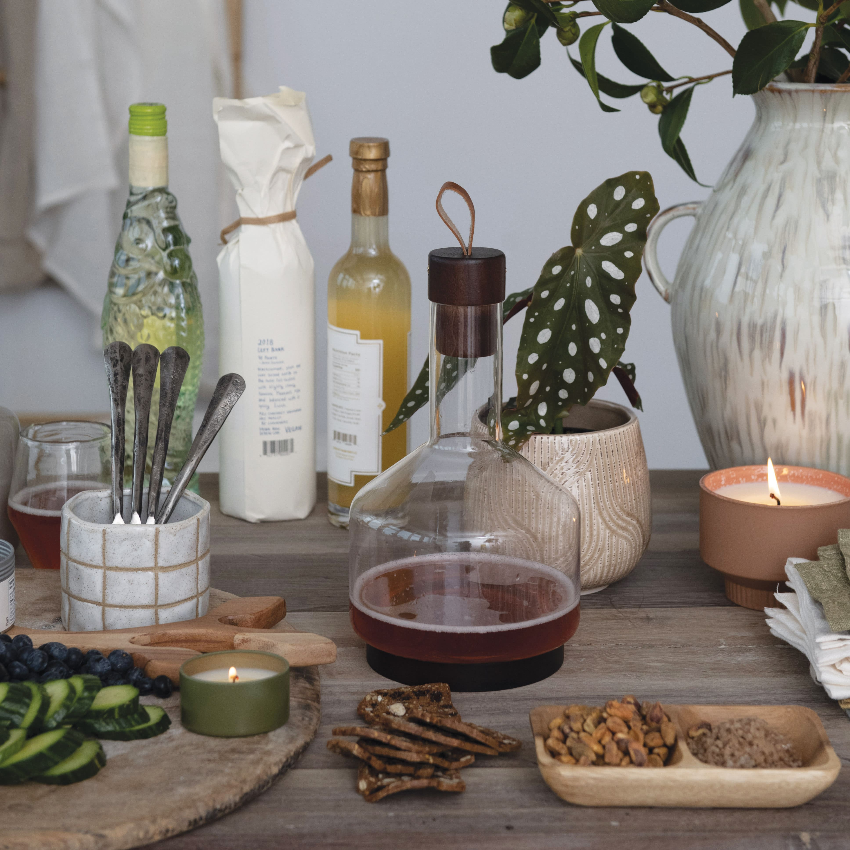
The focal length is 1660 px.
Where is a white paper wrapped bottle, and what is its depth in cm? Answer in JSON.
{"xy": [267, 310], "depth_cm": 121.5}
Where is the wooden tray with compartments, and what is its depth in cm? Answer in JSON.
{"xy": [694, 772], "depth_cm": 86.3}
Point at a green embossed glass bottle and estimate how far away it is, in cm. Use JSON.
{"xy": [155, 284], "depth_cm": 122.7}
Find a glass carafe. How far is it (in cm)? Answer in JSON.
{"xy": [465, 520], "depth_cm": 102.1}
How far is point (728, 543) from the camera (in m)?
1.090
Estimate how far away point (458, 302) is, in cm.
97.2
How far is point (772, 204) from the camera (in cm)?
115.5
